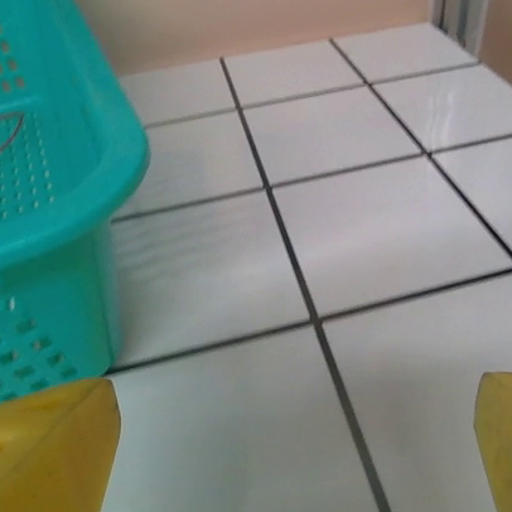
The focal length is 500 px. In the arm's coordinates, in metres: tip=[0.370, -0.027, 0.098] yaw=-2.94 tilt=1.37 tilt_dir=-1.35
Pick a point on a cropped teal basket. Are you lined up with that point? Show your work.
Cropped teal basket: pixel (47, 238)
Spot straight below the gripper: below the image
Gap right in the image ≈ -0.055 m
Gap up in the image ≈ 0.035 m
Image right, in the arm's axes = (cos(yaw), sin(yaw)) = (cos(-2.94), sin(-2.94)) = (-0.980, -0.200)
Image up, in the arm's axes = (-sin(yaw), cos(yaw)) = (0.200, -0.980)
Move = gap right × image right + gap up × image up = -0.055 × (-0.980, -0.200) + 0.035 × (0.200, -0.980) = (0.061, -0.023) m
Goal = tip + move = (0.370, -0.027) + (0.061, -0.023) = (0.431, -0.050) m
Length of the move = √(0.061² + (-0.023)²) = 0.065 m
Lined up (within 0.02 m)? 0.065 ≥ 0.02, so no
